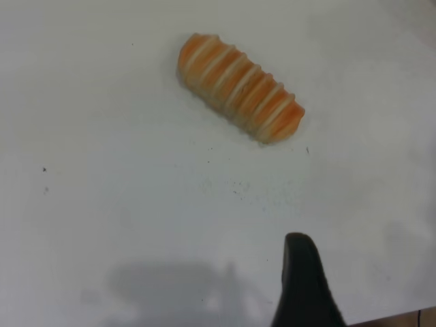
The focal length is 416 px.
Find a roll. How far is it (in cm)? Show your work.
Location: (240, 88)
Opposite edges: (183, 45), (294, 132)
Size in pixels = √((294 − 183)² + (132 − 45)²) = 141 px
True size ≈ 14.4 cm
Depth = focal length × true size / size in pixels = 416 × 14.4 / 141 = 42.5 cm
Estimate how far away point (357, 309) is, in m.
0.42
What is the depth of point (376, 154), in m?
0.46
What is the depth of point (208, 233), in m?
0.42
